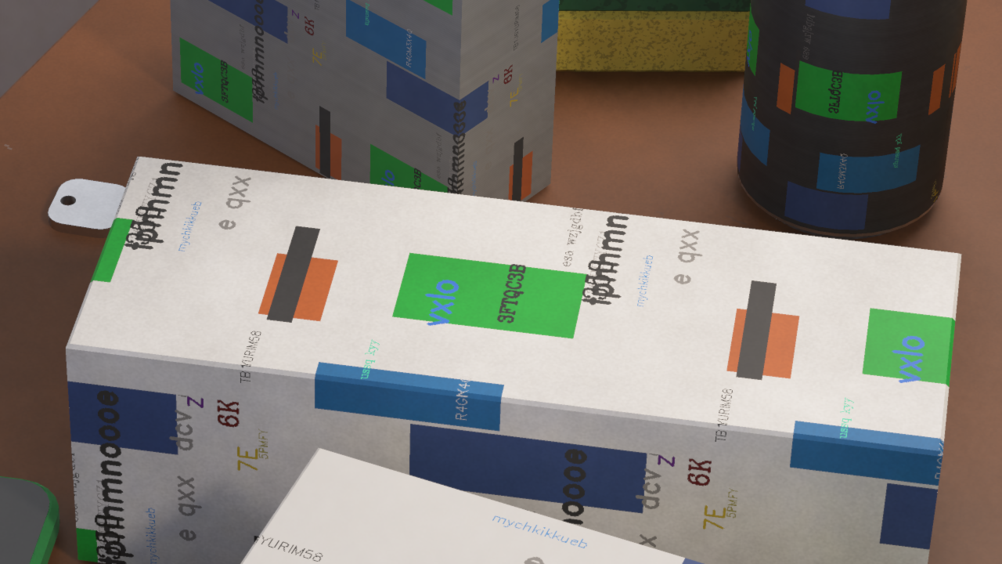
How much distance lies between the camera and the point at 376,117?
93.8cm

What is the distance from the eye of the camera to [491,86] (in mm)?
922

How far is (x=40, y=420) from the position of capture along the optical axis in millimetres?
892

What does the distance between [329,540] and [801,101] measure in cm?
21.1

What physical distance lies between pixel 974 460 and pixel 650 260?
104 millimetres

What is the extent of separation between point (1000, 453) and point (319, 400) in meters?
0.177

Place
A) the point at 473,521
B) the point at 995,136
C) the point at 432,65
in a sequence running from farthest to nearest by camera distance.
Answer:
the point at 995,136, the point at 432,65, the point at 473,521

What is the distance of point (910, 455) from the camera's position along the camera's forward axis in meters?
0.796

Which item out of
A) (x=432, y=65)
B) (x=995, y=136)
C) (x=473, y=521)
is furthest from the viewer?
(x=995, y=136)

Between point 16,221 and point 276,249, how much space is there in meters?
0.130

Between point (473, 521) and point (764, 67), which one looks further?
point (764, 67)

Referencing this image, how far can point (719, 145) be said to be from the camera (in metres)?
0.982

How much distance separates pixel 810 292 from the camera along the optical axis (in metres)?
0.835

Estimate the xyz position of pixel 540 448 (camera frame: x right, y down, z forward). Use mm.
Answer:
(9, 36, 811)

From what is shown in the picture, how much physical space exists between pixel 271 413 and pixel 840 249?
0.441 ft

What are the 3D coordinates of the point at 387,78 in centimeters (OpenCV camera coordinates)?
(-2.8, -5.0, 92.8)

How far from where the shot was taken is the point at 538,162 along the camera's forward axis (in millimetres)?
956

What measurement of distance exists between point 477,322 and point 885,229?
0.163m

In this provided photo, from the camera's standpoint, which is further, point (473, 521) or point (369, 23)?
point (369, 23)

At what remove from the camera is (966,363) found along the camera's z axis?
917 millimetres

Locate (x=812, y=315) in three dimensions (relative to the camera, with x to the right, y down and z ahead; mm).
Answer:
(69, 7, 829)

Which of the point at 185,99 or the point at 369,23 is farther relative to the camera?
the point at 185,99

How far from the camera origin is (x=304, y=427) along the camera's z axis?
0.818m
